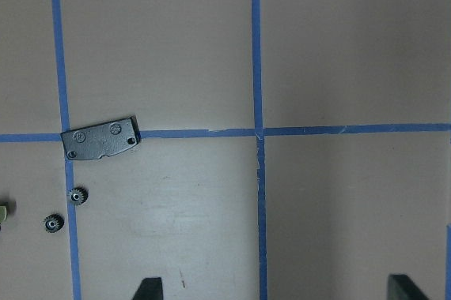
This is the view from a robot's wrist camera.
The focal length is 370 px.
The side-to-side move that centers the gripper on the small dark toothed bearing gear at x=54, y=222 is 25 cm left.
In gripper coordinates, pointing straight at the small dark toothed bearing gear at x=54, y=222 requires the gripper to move down.
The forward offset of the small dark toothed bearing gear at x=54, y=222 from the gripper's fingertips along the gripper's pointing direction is 29 cm.
